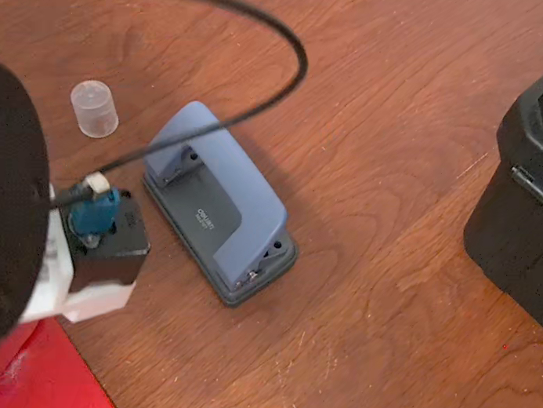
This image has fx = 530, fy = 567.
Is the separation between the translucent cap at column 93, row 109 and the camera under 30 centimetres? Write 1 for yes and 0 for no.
0
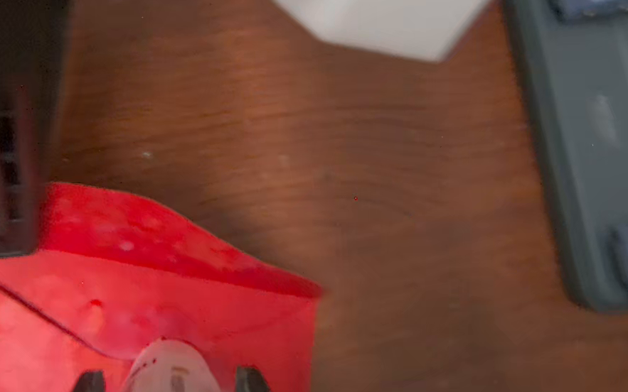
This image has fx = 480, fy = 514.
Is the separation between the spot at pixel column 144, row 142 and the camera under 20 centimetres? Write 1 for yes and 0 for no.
1
